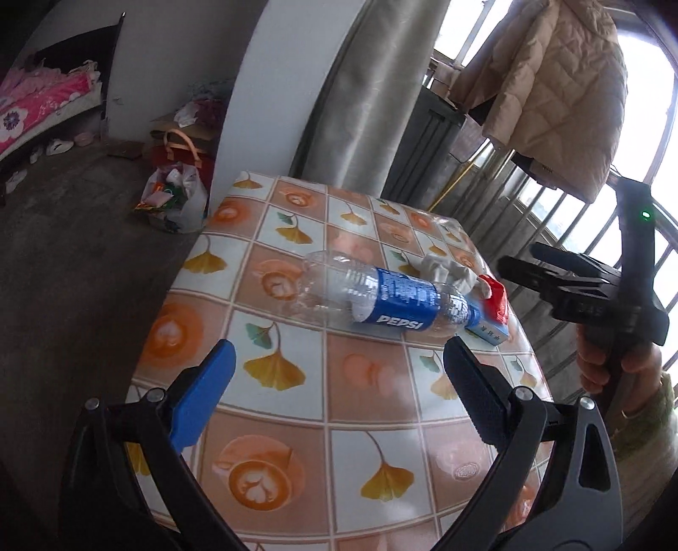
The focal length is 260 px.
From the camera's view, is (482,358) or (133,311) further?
(133,311)

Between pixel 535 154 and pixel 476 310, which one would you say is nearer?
pixel 476 310

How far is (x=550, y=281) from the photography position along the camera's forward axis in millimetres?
132

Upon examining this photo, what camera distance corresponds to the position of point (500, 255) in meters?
1.246

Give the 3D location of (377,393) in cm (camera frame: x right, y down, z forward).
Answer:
(3.5, 11.7, 22.6)

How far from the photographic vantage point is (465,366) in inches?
3.47

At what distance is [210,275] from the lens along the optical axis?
244 mm

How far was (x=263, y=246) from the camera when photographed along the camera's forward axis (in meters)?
0.308

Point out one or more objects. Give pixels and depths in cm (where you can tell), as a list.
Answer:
- curtain [373, 93]: 67.1 cm
- tiled-pattern table [297, 407]: 18.7 cm
- empty clear Pepsi bottle [382, 299]
- filled plastic bag [174, 197]: 85.3 cm
- crumpled white tissue [449, 269]: 37.0 cm
- blue carton [487, 333]: 34.4 cm

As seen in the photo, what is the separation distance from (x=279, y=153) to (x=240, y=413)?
845 mm

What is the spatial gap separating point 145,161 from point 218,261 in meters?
1.468

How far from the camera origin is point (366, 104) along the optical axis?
27.13 inches

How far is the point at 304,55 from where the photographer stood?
1.971 feet

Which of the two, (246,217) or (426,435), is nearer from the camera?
(426,435)

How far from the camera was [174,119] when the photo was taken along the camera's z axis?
0.813 metres

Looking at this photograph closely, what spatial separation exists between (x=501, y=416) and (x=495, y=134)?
907 millimetres

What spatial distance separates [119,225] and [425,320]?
1.136 m

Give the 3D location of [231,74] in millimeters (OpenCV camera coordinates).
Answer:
(-581, -1045, 1008)
